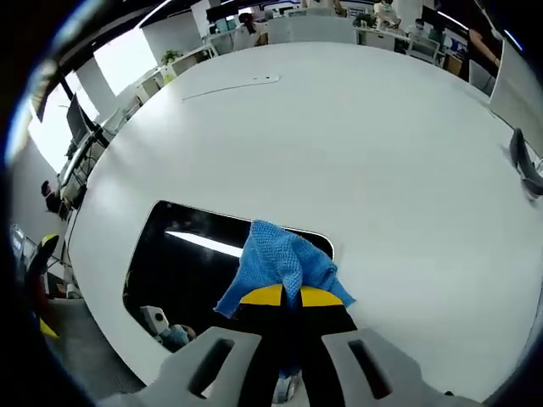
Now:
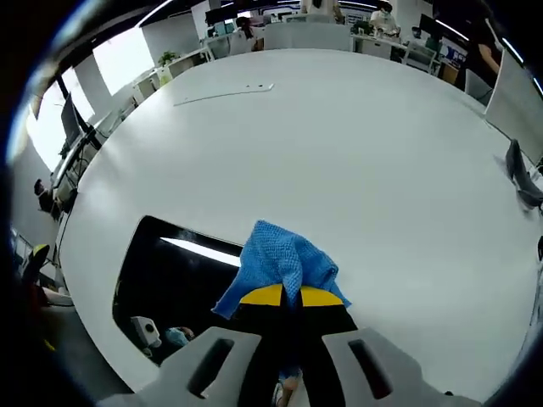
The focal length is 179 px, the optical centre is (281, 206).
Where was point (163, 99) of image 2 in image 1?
[169, 95]
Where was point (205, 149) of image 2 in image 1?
[212, 142]
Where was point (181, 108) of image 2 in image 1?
[189, 103]
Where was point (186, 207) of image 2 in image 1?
[193, 199]
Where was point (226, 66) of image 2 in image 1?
[231, 61]
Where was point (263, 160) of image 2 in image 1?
[270, 151]
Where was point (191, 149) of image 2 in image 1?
[198, 142]
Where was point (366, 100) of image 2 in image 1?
[373, 91]
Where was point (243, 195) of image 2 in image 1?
[250, 186]
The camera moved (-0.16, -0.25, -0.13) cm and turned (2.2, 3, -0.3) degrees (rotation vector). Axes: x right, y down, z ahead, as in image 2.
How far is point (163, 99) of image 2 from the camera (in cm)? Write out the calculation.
In image 1: (169, 95)
Lens distortion: too large to triangulate
Estimated depth ~ 48.0 cm
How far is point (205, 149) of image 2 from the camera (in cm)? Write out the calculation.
In image 1: (212, 142)
Lens distortion: too large to triangulate
Estimated depth ~ 24.0 cm
